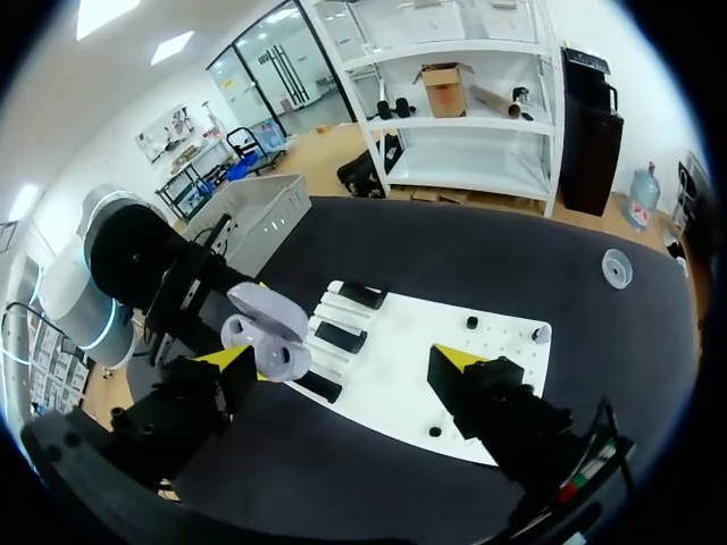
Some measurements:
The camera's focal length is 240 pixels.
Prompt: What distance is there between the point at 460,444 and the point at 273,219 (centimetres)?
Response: approximately 44.5 centimetres

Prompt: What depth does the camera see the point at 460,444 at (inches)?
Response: approximately 6.4 inches

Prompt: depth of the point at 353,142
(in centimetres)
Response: approximately 264.6 centimetres

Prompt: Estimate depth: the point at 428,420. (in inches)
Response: approximately 7.5 inches

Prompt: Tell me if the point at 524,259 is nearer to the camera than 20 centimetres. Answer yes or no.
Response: no

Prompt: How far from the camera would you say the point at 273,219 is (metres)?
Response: approximately 0.429 metres

